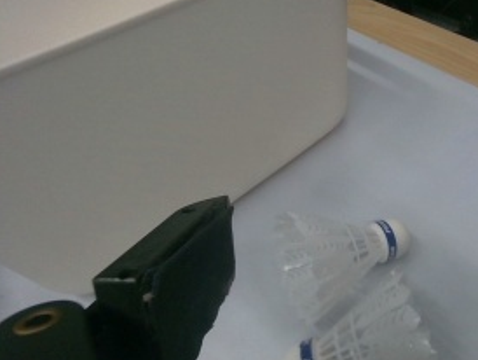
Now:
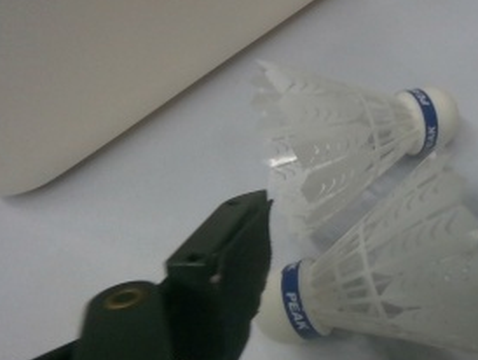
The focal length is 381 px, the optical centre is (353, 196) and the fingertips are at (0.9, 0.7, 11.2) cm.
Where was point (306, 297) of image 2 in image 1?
out of view
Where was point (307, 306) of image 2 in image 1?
out of view
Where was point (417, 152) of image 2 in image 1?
[384, 262]
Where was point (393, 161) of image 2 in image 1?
[368, 268]
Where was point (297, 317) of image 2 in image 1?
out of view
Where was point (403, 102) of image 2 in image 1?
[374, 230]
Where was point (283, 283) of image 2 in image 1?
[301, 354]
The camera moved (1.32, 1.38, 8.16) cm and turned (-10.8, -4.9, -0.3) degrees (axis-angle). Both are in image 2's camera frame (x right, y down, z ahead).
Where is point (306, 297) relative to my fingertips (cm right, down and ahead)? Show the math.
In image 1: out of view, so can't triangulate
Depth ≈ 11.9 cm
Right of the camera = (x − centre x) × depth ÷ focal length = (306 − 353) × 11.9 ÷ 381 = -1.5 cm
Down from the camera = (y − centre y) × depth ÷ focal length = (297 − 196) × 11.9 ÷ 381 = 3.2 cm
From the fingertips = (right, down, depth) − fingertips = (-1.5, 3.2, 11.9) − (0.9, 0.7, 11.2) = (-2.4, 2.5, 0.7) cm
Between the fingers? no
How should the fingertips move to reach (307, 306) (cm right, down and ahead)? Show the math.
In image 1: out of view, so can't triangulate
Depth ≈ 11.8 cm
Right of the camera = (x − centre x) × depth ÷ focal length = (307 − 353) × 11.8 ÷ 381 = -1.4 cm
Down from the camera = (y − centre y) × depth ÷ focal length = (306 − 196) × 11.8 ÷ 381 = 3.4 cm
From the fingertips = (right, down, depth) − fingertips = (-1.4, 3.4, 11.8) − (0.9, 0.7, 11.2) = (-2.3, 2.7, 0.6) cm
Between the fingers? no
